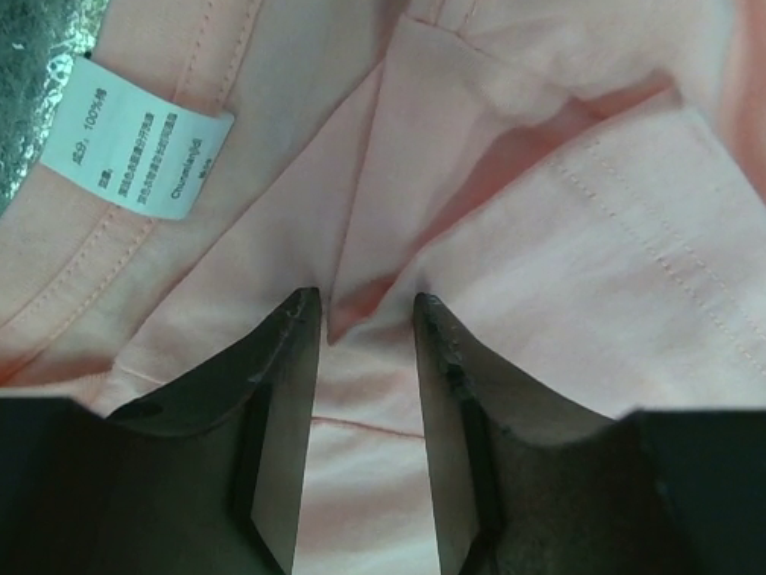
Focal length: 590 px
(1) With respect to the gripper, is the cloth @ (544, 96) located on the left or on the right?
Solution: Right.
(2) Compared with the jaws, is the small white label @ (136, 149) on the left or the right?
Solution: Left, no doubt.
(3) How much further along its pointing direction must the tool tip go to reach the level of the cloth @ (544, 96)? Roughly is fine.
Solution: 1 inch in the pointing direction.
